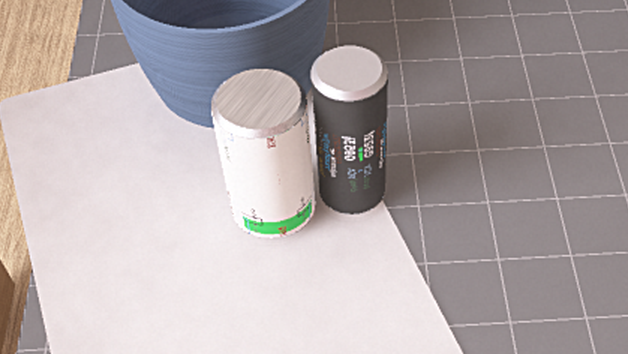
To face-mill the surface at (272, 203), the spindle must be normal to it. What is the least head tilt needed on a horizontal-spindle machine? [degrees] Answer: 0
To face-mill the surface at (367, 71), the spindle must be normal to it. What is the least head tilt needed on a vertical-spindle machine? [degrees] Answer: 0
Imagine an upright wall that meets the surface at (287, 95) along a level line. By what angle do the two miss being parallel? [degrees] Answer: 90
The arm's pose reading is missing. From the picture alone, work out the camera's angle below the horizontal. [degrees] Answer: 50
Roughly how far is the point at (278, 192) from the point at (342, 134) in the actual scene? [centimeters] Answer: 6.4
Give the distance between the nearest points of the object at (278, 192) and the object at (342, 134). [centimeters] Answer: 0.5
